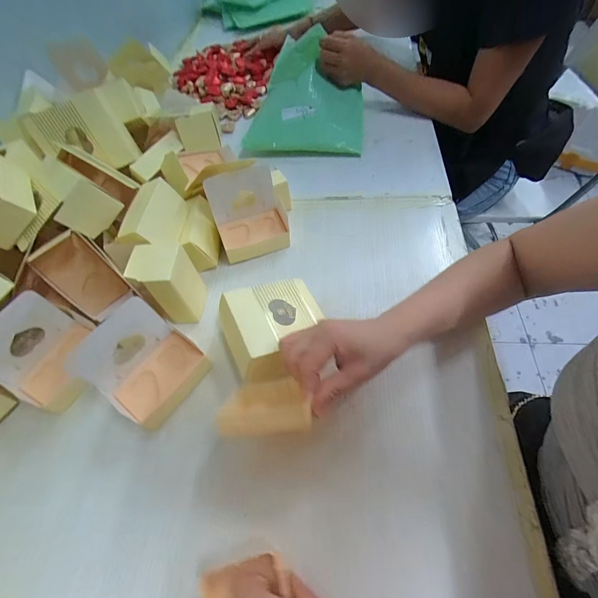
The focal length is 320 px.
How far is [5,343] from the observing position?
0.357 metres

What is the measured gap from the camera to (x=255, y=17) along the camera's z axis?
3.392 feet

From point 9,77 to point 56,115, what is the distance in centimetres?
22.6

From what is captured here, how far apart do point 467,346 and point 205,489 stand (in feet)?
1.075

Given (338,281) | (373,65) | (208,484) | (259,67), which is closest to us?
(208,484)

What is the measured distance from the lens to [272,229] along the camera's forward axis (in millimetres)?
506

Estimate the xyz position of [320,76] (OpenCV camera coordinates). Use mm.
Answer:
(44, -441, 638)

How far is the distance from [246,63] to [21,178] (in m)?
0.703

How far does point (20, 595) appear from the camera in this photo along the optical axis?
0.297 m

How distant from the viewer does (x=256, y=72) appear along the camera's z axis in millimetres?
873

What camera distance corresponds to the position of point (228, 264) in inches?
19.05

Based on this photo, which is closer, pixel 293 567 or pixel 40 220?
pixel 293 567

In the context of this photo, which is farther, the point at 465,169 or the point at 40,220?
the point at 465,169

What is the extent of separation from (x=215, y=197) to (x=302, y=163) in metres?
0.241

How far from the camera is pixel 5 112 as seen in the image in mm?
571

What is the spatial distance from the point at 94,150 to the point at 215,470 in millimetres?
472

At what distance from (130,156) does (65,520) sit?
47.2cm

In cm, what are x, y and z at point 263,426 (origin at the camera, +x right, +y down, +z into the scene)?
(-3.1, 11.3, 28.3)

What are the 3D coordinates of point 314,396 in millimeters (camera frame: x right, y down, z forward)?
(13, 85, 281)

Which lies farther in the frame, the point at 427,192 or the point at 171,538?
the point at 427,192

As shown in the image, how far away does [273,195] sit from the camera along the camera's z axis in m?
0.489

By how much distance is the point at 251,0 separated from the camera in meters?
1.137

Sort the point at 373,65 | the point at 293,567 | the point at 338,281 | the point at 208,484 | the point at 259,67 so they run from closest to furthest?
the point at 293,567 → the point at 208,484 → the point at 338,281 → the point at 373,65 → the point at 259,67
